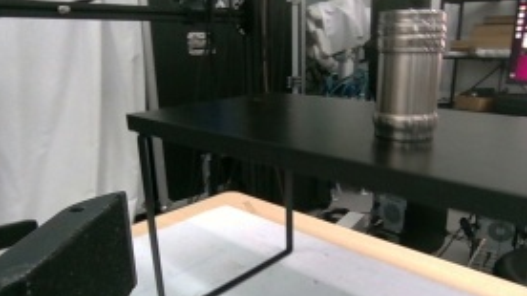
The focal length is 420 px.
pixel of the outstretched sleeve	No outstretched sleeve in view
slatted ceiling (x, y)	Slatted ceiling not found
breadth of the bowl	Not in view
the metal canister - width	37 mm
